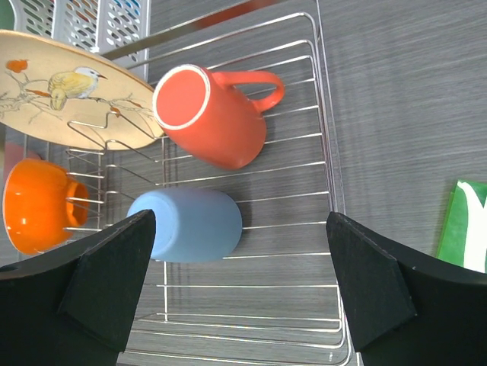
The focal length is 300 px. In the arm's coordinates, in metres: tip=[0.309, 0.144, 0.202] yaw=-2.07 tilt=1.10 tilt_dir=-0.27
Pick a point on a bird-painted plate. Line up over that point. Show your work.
Bird-painted plate: at (65, 95)
Where the gripper would land: (310, 229)
Offset right in the image ≈ -0.233 m
Offset up in the image ≈ 0.137 m
Image right, in the arm's axes = (cos(yaw), sin(yaw)) = (cos(-2.07), sin(-2.07)) = (-0.479, -0.878)
Image up, in the arm's axes = (-sin(yaw), cos(yaw)) = (0.878, -0.479)
Move = offset right · image right + offset up · image up = -0.233 · (-0.479, -0.878) + 0.137 · (0.878, -0.479) = (0.232, 0.139) m
Target = tip + move = (0.309, 0.144) + (0.232, 0.139) = (0.541, 0.283) m
Distance to move = √(0.232² + 0.139²) = 0.270 m
Lined up already (within 0.02 m)? 0.270 ≥ 0.02, so no
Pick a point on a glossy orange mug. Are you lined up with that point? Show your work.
Glossy orange mug: at (205, 114)
Where the gripper would land: (310, 229)
Offset right in the image ≈ -0.054 m
Offset up in the image ≈ 0.085 m
Image right, in the arm's axes = (cos(yaw), sin(yaw)) = (cos(-2.07), sin(-2.07)) = (-0.479, -0.878)
Image up, in the arm's axes = (-sin(yaw), cos(yaw)) = (0.878, -0.479)
Move = offset right · image right + offset up · image up = -0.054 · (-0.479, -0.878) + 0.085 · (0.878, -0.479) = (0.100, 0.007) m
Target = tip + move = (0.309, 0.144) + (0.100, 0.007) = (0.409, 0.151) m
Distance to move = √(0.100² + 0.007²) = 0.100 m
Lined up (within 0.02 m)? 0.100 ≥ 0.02, so no
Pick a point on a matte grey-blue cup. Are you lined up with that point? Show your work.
Matte grey-blue cup: at (198, 221)
Where the gripper would land: (310, 229)
Offset right in the image ≈ -0.069 m
Offset up in the image ≈ 0.003 m
Image right, in the arm's axes = (cos(yaw), sin(yaw)) = (cos(-2.07), sin(-2.07)) = (-0.479, -0.878)
Image up, in the arm's axes = (-sin(yaw), cos(yaw)) = (0.878, -0.479)
Move = offset right · image right + offset up · image up = -0.069 · (-0.479, -0.878) + 0.003 · (0.878, -0.479) = (0.036, 0.059) m
Target = tip + move = (0.309, 0.144) + (0.036, 0.059) = (0.345, 0.203) m
Distance to move = √(0.036² + 0.059²) = 0.069 m
Lined up (within 0.02 m)? 0.069 ≥ 0.02, so no
